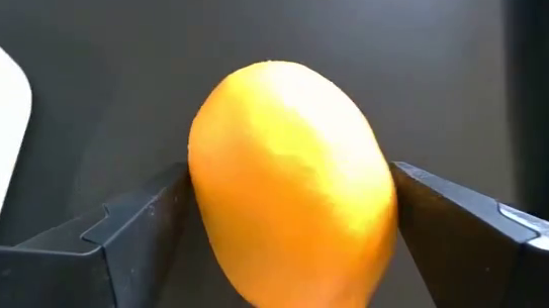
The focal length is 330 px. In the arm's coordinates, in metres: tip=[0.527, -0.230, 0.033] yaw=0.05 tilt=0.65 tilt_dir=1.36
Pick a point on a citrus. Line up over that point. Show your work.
Citrus: at (292, 182)
Spot straight below the gripper: (299, 182)
Gap right in the image ≈ -0.009 m
Gap up in the image ≈ -0.002 m
Image right, in the arm's axes = (cos(yaw), sin(yaw)) = (cos(0.05), sin(0.05)) = (0.999, 0.050)
Image up, in the arm's axes = (-sin(yaw), cos(yaw)) = (-0.050, 0.999)
Move = gap right × image right + gap up × image up = -0.009 × (0.999, 0.050) + (-0.002) × (-0.050, 0.999) = (-0.009, -0.002) m
New position = tip + move = (0.527, -0.230) + (-0.009, -0.002) = (0.518, -0.232) m
Distance to move = √((-0.009)² + (-0.002)²) = 0.009 m
Already lined up (within 0.02 m)? 0.009 < 0.02, so yes
